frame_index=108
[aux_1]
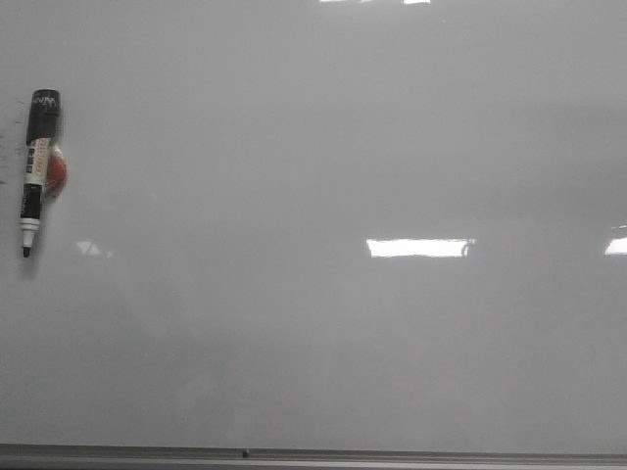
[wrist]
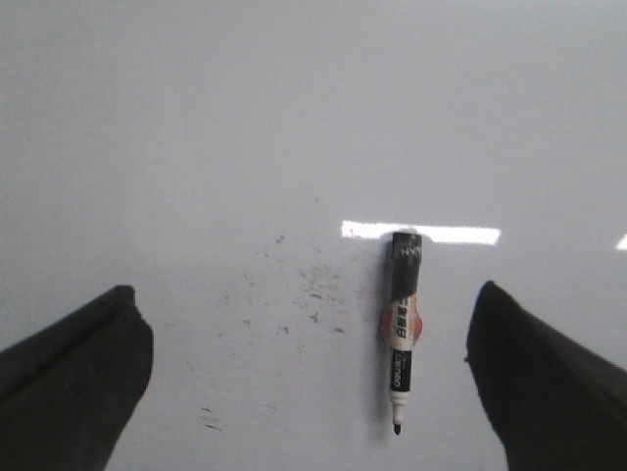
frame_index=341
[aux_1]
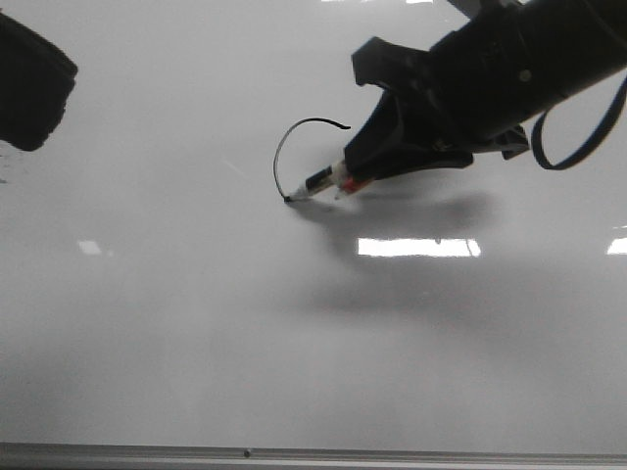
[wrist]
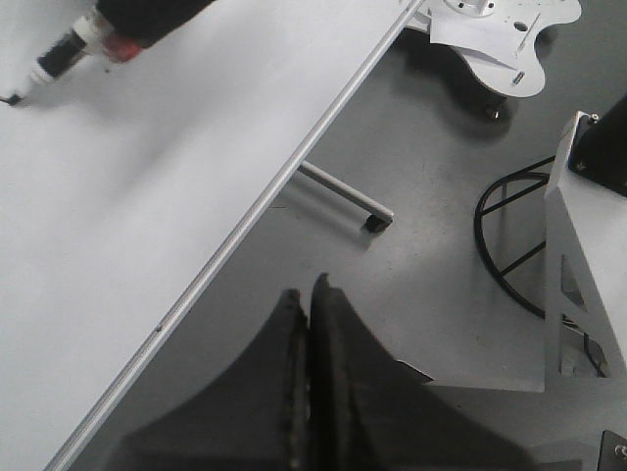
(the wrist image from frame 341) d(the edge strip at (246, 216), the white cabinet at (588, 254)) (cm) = 32.4
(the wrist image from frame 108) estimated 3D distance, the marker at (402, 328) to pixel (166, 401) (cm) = 18.8
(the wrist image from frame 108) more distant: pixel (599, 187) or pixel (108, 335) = pixel (599, 187)
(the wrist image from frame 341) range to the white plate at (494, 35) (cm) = 162.3
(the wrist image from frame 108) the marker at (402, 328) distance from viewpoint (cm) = 33.4
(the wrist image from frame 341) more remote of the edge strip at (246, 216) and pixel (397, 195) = pixel (397, 195)
